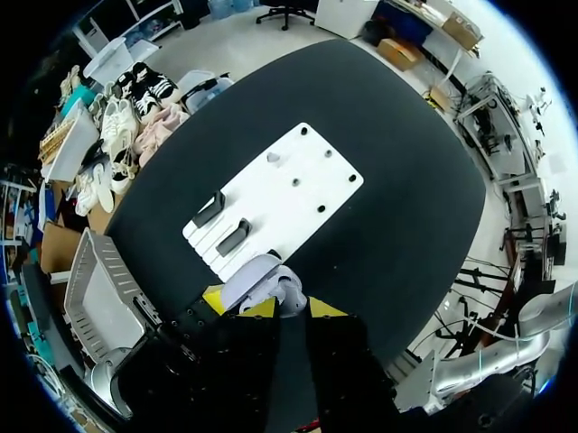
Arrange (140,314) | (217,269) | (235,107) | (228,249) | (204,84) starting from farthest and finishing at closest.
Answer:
1. (204,84)
2. (235,107)
3. (217,269)
4. (228,249)
5. (140,314)

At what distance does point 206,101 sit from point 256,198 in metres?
1.05

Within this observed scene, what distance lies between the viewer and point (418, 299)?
1.076ft

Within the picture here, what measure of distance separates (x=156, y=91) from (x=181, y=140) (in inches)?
20.72

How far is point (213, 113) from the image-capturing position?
1.036 feet

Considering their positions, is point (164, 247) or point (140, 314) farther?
point (164, 247)

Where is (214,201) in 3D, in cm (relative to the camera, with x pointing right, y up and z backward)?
(-12.1, 3.9, -27.6)

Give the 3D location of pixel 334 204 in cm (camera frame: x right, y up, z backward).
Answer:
(7.0, 3.7, -31.4)

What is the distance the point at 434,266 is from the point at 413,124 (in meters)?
0.34

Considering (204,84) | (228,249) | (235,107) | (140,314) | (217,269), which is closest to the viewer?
(140,314)

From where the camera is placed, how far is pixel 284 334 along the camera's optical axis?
30.5 cm

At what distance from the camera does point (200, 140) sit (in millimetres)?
311

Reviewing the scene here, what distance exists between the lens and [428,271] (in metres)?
0.33

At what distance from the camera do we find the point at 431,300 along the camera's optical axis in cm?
33.0

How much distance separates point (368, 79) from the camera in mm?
346

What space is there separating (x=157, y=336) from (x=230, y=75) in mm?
1687

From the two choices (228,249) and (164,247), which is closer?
(228,249)

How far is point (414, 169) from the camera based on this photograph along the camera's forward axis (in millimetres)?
339

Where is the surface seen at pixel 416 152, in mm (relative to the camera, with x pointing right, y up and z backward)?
(281, 169, -342)

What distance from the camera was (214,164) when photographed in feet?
1.02

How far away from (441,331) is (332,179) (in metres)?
1.78

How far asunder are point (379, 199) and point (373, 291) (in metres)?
0.17

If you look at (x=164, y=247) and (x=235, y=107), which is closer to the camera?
(x=164, y=247)
